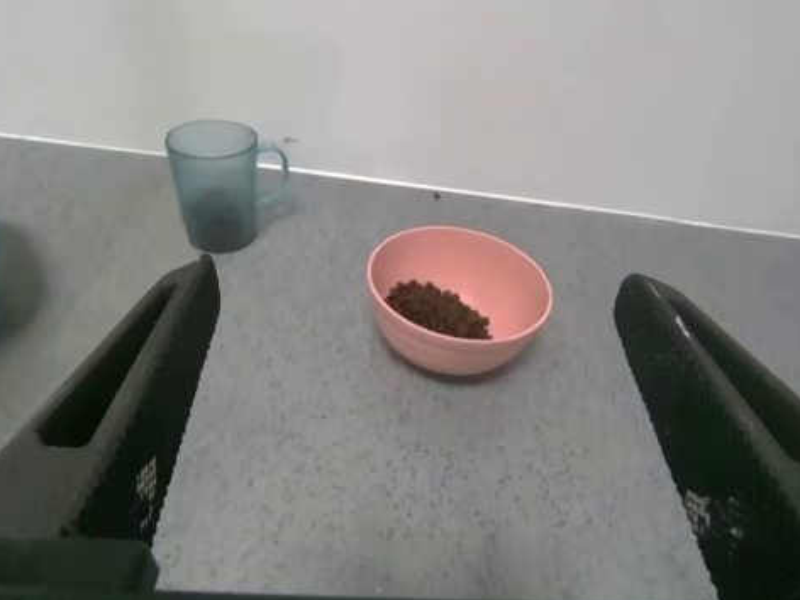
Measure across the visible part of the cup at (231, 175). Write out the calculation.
Real size ≈ 12.6 cm
Endpoints: (218, 121), (248, 245)
Size in pixels = sqrt((248 - 218)^2 + (245 - 121)^2) = 128 px
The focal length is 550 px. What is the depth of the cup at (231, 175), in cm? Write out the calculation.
Distance from the camera = focal length * real size / size in pixels = 550 * 12.6 / 128 = 54.1 cm
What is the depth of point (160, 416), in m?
0.091
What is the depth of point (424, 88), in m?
0.626
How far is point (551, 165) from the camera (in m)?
0.665
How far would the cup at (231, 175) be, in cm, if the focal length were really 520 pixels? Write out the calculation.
Distance from the camera = focal length * real size / size in pixels = 520 * 12.6 / 128 = 51.2 cm
